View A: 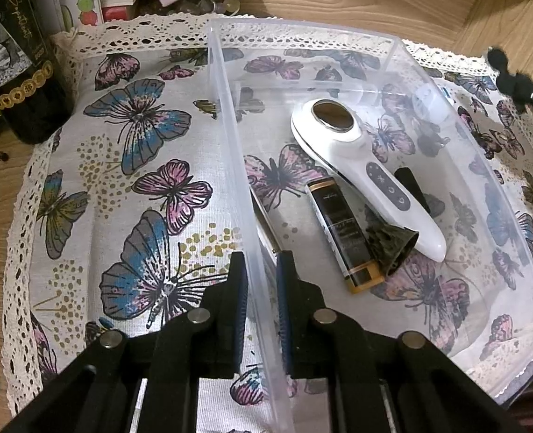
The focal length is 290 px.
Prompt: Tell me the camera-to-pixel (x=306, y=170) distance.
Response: 7.9 inches

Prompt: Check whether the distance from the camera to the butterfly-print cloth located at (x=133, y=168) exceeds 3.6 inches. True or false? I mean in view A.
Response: True

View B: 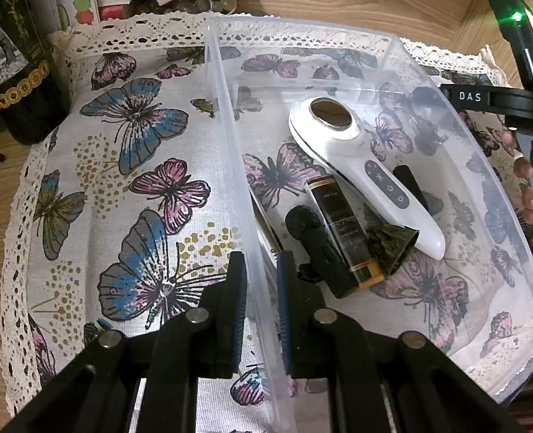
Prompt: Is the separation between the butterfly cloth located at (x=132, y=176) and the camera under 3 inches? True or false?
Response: False

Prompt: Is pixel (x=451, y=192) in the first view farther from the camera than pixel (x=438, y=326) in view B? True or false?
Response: True

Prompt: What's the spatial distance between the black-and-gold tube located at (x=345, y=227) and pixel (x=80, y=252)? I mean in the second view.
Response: 6.3 inches

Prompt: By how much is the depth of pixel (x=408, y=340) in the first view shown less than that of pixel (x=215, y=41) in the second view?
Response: 3.4 inches

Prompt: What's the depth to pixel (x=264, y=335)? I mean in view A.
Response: 3.9 inches

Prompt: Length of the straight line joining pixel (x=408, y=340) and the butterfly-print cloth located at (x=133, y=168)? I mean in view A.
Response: 7.3 inches

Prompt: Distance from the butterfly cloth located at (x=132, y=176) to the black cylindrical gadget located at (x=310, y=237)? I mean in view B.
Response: 4.7 inches

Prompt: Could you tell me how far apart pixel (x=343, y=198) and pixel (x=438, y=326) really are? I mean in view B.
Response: 4.4 inches

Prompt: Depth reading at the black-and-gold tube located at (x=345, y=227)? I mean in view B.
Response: 6.4 inches

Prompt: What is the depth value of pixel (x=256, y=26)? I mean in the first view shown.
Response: 7.0 inches

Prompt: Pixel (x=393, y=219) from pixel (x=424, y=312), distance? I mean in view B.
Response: 2.7 inches

